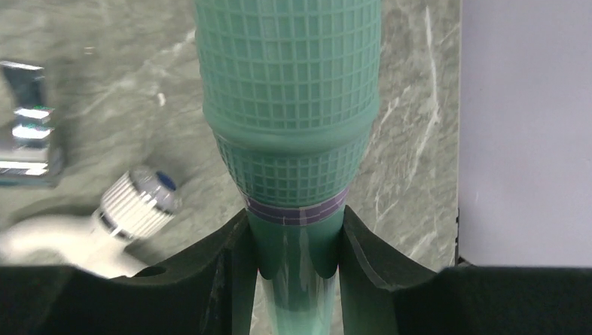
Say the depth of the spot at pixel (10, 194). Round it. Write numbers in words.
nineteen centimetres
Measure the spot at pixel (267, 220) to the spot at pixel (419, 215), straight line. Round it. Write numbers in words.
twenty-seven centimetres
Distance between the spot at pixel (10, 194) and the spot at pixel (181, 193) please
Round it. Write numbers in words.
nine centimetres
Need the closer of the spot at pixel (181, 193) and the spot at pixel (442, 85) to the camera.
the spot at pixel (181, 193)
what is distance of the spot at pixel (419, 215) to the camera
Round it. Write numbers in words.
thirty-three centimetres
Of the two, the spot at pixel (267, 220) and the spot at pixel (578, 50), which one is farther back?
the spot at pixel (578, 50)
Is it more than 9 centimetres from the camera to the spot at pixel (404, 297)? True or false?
false
